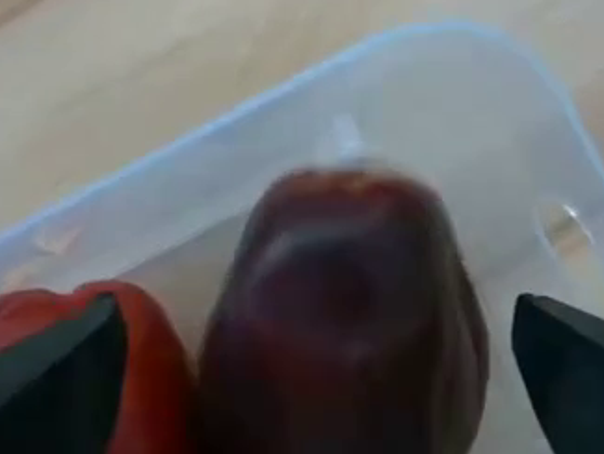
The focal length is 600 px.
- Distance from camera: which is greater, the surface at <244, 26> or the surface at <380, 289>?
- the surface at <244, 26>
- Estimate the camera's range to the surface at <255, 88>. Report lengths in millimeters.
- 187 mm
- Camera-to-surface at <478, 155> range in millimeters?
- 188 mm
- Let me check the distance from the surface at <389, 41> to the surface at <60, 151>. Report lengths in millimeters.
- 109 mm
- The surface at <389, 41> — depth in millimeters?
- 187 mm
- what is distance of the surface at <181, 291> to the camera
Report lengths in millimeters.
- 186 mm
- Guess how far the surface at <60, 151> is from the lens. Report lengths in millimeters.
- 185 mm
